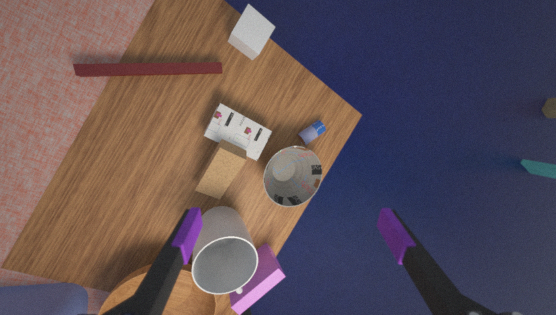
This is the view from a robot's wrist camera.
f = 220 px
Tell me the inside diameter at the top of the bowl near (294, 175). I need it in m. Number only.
0.11

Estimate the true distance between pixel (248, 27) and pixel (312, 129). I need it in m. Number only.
0.20

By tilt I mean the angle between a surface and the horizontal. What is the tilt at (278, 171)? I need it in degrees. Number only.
0

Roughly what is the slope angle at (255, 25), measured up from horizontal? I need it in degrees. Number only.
0

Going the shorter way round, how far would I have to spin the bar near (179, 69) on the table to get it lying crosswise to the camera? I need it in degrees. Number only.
4

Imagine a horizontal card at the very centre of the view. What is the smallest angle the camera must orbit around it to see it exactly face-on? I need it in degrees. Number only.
23

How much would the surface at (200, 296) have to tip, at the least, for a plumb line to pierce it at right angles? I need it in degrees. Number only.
41

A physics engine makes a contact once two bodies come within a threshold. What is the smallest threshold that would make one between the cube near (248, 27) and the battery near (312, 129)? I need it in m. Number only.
0.15

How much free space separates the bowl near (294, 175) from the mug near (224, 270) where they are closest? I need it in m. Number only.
0.06

